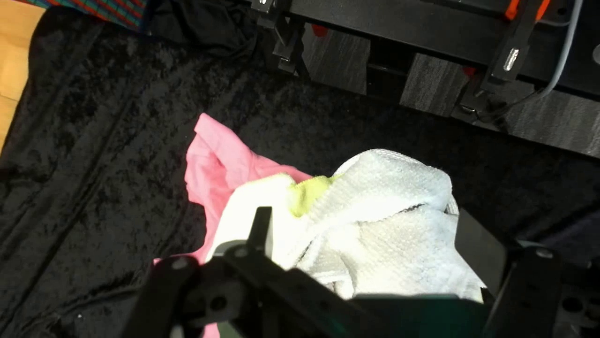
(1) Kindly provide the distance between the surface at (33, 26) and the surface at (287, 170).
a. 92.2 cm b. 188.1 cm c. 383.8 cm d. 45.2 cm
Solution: d
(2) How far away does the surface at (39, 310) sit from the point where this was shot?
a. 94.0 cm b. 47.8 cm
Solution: b
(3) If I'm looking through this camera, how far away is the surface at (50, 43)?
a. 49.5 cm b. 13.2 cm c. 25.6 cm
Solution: a
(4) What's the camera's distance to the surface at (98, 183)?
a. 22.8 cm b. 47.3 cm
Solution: b
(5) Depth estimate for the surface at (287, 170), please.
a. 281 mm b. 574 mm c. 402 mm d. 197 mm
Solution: c
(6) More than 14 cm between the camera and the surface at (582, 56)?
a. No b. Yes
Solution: b
